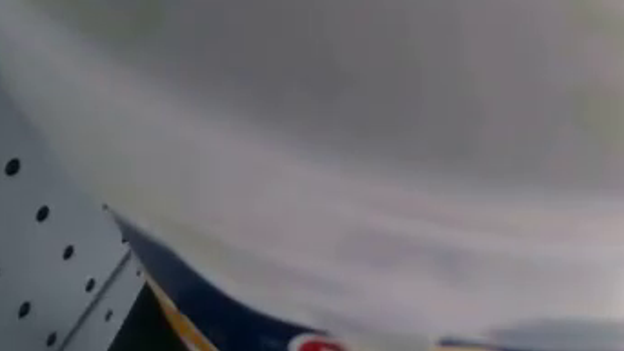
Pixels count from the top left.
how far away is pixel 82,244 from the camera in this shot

230 mm.

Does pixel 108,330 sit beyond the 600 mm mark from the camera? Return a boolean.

False

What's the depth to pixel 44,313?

221 mm.

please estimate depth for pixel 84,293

240 mm.

